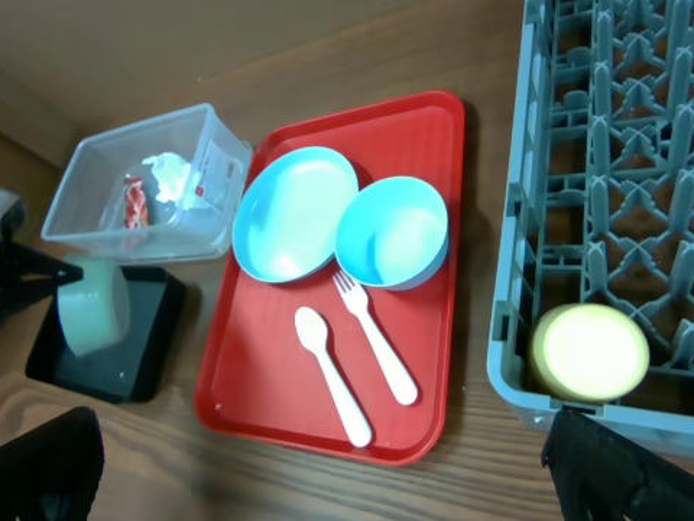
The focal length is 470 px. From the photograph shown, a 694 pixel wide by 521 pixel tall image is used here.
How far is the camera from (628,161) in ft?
1.378

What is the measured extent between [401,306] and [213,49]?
1.835ft

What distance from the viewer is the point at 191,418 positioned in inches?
21.78

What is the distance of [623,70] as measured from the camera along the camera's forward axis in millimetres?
453

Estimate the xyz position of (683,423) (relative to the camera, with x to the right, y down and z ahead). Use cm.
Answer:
(18.3, 8.9, 26.2)

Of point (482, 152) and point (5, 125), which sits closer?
point (482, 152)

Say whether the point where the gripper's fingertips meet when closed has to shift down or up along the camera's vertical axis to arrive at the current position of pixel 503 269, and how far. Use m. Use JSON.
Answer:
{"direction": "up", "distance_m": 0.028}

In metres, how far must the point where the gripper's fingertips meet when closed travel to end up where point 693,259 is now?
0.310

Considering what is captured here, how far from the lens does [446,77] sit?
0.571 meters

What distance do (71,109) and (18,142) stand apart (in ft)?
0.415

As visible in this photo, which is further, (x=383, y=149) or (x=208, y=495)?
(x=383, y=149)

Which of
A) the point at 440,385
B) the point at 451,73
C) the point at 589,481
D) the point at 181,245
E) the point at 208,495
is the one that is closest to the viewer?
the point at 589,481

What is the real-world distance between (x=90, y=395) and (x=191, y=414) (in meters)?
0.199

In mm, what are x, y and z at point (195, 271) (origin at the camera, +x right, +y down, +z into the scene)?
(-212, 15, 649)

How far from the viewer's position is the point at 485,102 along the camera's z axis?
0.529 m

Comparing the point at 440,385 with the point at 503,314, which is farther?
the point at 440,385

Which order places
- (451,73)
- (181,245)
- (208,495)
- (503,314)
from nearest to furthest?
(503,314) < (208,495) < (451,73) < (181,245)

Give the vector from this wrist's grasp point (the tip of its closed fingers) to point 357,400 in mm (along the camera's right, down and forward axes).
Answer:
(15, 103, 368)

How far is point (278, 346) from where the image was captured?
1.745 ft

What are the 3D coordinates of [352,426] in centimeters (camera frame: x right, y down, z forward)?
(0.4, 15.7, 44.6)

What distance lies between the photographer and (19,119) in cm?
91.3

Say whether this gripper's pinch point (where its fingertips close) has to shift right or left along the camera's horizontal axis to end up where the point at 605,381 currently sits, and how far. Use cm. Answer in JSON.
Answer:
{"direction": "right", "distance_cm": 15.9}

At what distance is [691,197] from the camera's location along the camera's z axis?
33.2cm

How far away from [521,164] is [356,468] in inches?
12.06

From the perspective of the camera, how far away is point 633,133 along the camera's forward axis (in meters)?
0.411

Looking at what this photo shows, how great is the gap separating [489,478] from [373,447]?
0.341 feet

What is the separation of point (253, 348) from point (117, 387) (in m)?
0.231
